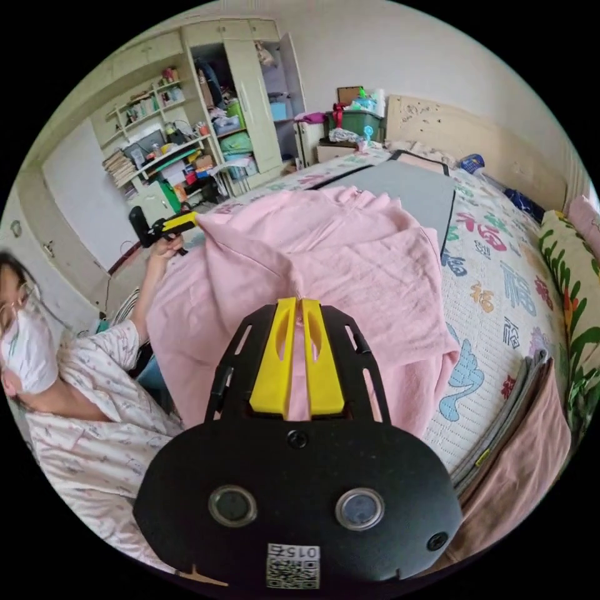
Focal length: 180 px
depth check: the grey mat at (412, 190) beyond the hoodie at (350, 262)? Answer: yes
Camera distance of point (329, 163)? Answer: It's roughly 103.8 centimeters from the lens.
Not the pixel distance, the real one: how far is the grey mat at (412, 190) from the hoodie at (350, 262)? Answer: Straight line: 64.1 centimeters.
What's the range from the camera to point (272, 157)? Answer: Depth: 230.6 centimeters.
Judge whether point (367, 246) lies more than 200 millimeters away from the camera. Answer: yes
